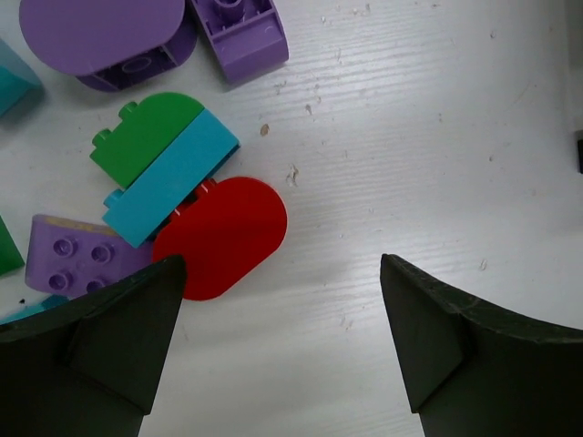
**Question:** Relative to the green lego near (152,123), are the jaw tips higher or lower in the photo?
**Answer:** The jaw tips are lower in the photo.

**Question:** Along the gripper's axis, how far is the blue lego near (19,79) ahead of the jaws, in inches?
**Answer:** About 2 in.

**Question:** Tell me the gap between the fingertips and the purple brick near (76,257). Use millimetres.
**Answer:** 93 mm.

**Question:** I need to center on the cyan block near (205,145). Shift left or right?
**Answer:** Left, as far as I can tell.

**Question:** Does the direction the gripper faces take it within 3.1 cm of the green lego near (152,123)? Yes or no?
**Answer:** No

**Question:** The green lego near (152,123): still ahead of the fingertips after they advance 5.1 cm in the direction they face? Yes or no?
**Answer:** No

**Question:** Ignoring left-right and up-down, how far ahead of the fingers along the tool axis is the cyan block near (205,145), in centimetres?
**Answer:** Still 4 cm.

